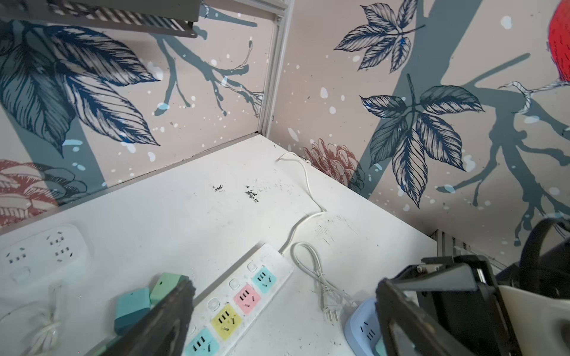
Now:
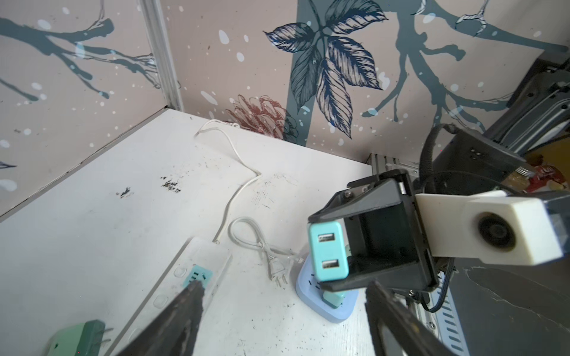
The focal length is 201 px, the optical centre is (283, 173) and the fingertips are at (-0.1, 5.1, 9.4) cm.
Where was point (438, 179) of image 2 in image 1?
[546, 278]
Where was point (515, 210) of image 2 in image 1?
out of view
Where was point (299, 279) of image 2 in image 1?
[350, 321]
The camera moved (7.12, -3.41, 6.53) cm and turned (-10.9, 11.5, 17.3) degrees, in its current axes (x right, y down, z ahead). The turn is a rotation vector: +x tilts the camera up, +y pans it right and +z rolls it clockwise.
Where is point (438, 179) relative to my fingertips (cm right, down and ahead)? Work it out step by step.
Same point in image 1: (546, 278)
Lens distortion: small, but non-square pixels can throw off triangulation
Estimated depth: about 21.2 cm
Right of the camera = (x - centre x) * depth / focal length = (438 - 283) * 21.2 / 201 = 16.3 cm
Down from the camera = (y - centre y) * depth / focal length = (179 - 173) * 21.2 / 201 = 0.6 cm
From the fingertips = (right, down, depth) - fingertips = (16.3, 0.6, 21.2) - (-0.1, 5.1, 9.4) = (16.4, -4.5, 11.8) cm
Would closing now pinch that exact spot? no
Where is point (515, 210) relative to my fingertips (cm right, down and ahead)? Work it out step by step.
Same point in image 1: out of view, so can't triangulate
Estimated depth: about 10.9 cm
Right of the camera = (x - centre x) * depth / focal length = (515 - 283) * 10.9 / 201 = 12.6 cm
Down from the camera = (y - centre y) * depth / focal length = (210 - 173) * 10.9 / 201 = 2.0 cm
From the fingertips = (right, down, depth) - fingertips = (12.6, 2.0, 10.9) - (-0.1, 5.1, 9.4) = (12.7, -3.1, 1.5) cm
Would closing now pinch that exact spot? no
